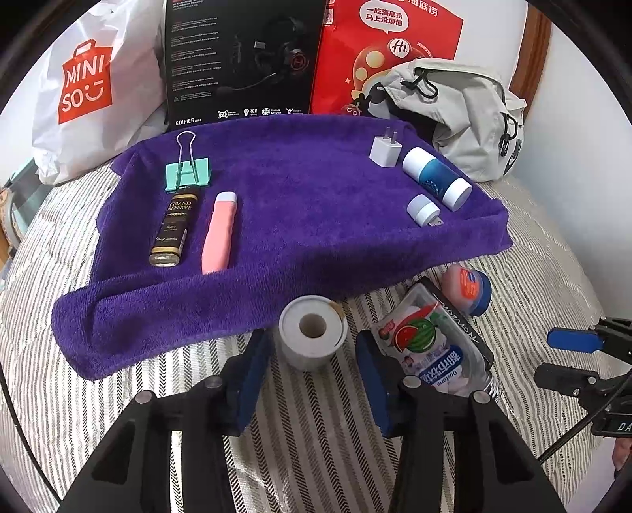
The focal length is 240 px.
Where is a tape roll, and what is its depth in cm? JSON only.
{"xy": [313, 332], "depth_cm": 10.9}
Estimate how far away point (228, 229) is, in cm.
14.8
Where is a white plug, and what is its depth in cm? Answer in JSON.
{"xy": [385, 152], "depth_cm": 23.3}
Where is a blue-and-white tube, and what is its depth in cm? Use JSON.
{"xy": [437, 178], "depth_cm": 20.7}
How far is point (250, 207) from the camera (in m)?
0.178
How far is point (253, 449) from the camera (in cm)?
9.1
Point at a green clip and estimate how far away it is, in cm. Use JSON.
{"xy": [188, 172], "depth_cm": 17.9}
